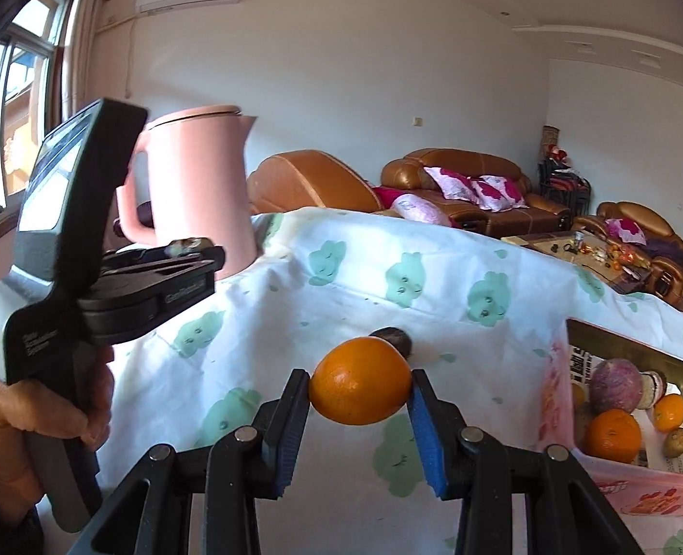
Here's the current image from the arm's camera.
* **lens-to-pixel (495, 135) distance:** 2.97 m
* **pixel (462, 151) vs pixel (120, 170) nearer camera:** pixel (120, 170)
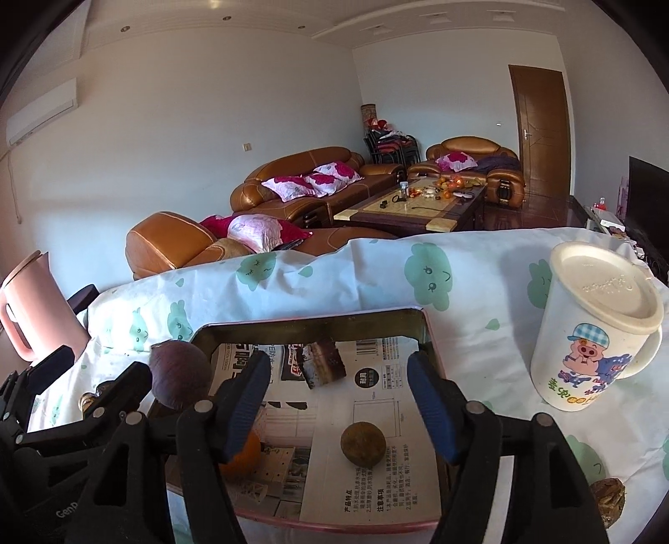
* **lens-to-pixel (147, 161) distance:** 1.63 m
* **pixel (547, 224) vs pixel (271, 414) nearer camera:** pixel (271, 414)
